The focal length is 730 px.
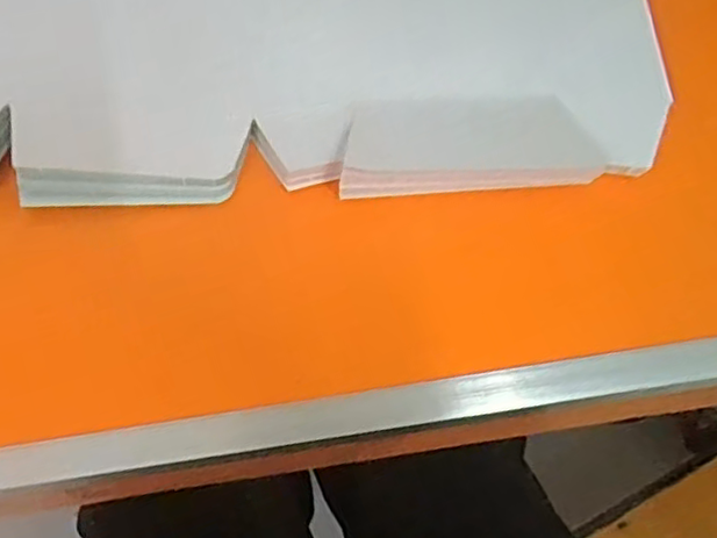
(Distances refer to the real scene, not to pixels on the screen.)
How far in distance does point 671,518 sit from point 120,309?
53.3 centimetres

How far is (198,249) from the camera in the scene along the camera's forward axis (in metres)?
0.360

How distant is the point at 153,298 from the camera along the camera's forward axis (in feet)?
1.179

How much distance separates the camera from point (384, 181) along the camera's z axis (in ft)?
1.035

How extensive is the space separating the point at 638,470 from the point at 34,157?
1.111 m

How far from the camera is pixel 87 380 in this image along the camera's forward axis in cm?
35.3

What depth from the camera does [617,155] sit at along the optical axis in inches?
13.05

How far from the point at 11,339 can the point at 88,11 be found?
0.166 m

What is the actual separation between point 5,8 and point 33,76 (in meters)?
0.042

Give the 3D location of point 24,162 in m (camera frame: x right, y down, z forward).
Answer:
(-0.142, -0.046, 0.292)

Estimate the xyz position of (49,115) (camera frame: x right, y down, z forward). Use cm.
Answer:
(-13.7, -6.8, 30.5)

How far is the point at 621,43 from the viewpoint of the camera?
353mm

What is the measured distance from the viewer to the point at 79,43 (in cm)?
32.8

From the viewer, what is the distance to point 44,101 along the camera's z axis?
30.7 centimetres

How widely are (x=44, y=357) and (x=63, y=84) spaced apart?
134 millimetres

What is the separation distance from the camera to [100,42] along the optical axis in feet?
1.092

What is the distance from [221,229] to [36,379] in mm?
118

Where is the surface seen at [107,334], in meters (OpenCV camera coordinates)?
(-0.128, 0.033, 0.355)
